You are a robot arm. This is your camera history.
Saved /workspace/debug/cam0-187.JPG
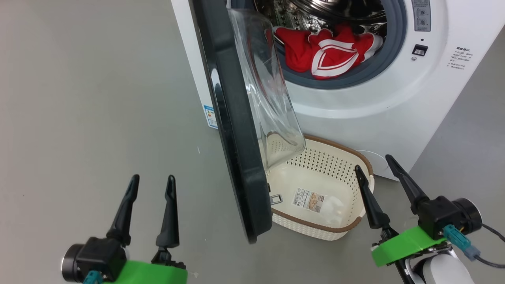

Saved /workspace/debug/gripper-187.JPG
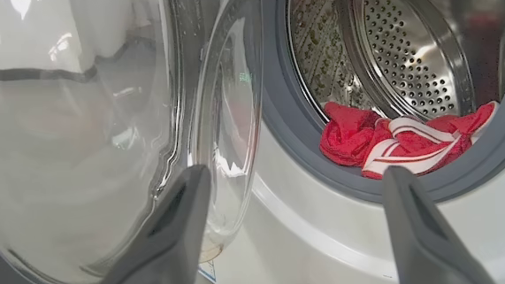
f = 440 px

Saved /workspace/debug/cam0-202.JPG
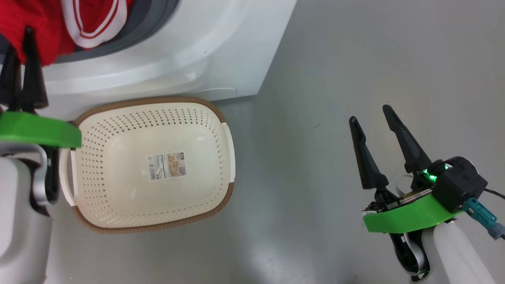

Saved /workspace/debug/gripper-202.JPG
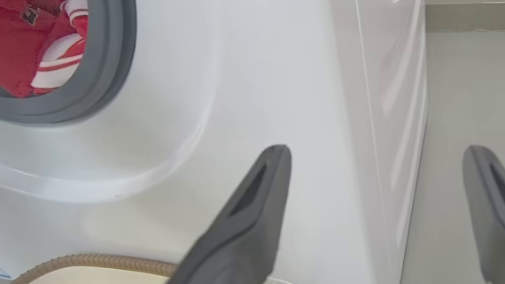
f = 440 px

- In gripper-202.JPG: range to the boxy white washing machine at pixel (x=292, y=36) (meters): 0.248
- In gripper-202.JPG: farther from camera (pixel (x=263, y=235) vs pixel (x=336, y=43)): pixel (x=336, y=43)
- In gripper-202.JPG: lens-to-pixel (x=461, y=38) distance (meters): 0.952
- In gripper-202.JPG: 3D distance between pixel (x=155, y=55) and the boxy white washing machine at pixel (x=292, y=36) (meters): 0.119
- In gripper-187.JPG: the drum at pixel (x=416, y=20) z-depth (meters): 0.728
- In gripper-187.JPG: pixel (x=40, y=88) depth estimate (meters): 0.208
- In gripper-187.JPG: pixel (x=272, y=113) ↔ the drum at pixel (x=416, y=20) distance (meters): 0.375
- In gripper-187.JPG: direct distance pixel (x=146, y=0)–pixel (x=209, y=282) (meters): 0.587
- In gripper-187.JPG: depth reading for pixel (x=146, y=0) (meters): 0.268
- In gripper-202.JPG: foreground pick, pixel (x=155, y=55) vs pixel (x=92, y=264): pixel (x=155, y=55)
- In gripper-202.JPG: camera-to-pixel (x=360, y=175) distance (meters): 0.309
